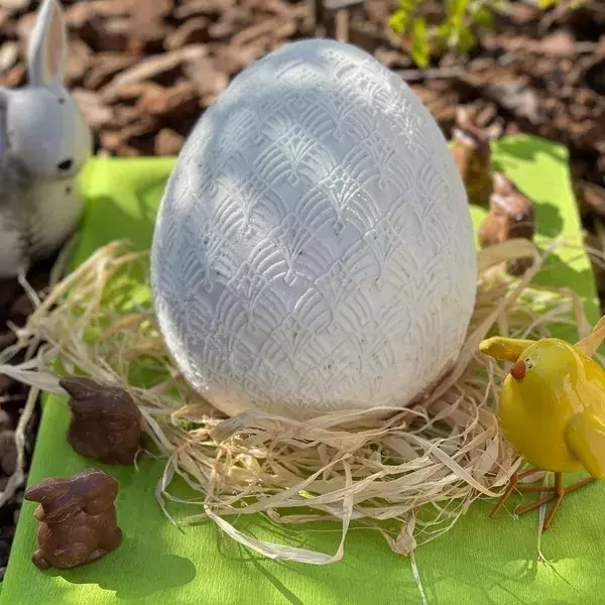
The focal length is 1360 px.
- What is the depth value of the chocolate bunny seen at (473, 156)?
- approx. 573 millimeters
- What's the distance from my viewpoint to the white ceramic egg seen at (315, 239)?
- approx. 434 millimeters
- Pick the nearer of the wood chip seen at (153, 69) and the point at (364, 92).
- the point at (364, 92)
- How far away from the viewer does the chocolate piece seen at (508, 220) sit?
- approx. 542 millimeters
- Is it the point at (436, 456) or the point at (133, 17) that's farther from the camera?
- the point at (133, 17)
